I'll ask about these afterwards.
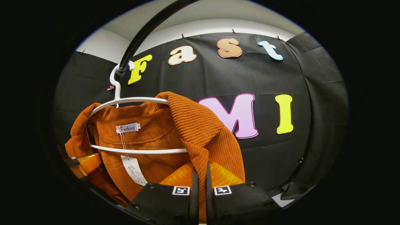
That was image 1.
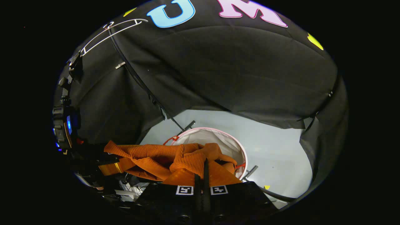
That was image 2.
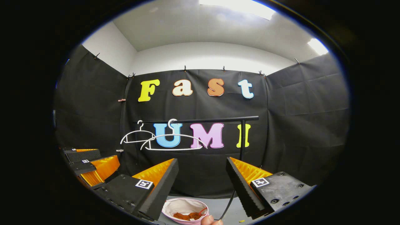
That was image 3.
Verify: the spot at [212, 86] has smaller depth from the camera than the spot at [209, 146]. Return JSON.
{"value": false}
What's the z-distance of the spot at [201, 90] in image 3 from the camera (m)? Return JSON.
{"value_m": 1.124}
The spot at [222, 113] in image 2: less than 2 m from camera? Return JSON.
{"value": true}
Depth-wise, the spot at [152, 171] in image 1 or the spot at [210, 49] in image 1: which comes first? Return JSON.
{"value": "spot at [152, 171] in image 1"}
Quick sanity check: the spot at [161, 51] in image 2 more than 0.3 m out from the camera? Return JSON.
{"value": true}
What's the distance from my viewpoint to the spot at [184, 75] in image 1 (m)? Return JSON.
{"value_m": 0.642}
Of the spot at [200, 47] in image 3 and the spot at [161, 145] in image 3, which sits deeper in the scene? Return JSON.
{"value": "spot at [200, 47] in image 3"}
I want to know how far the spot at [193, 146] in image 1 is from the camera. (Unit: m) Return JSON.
{"value_m": 0.112}
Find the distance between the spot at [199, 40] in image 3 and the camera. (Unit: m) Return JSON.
{"value_m": 1.703}
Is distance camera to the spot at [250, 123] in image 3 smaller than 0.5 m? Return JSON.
{"value": false}
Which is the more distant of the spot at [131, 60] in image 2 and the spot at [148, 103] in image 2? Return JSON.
{"value": "spot at [148, 103] in image 2"}
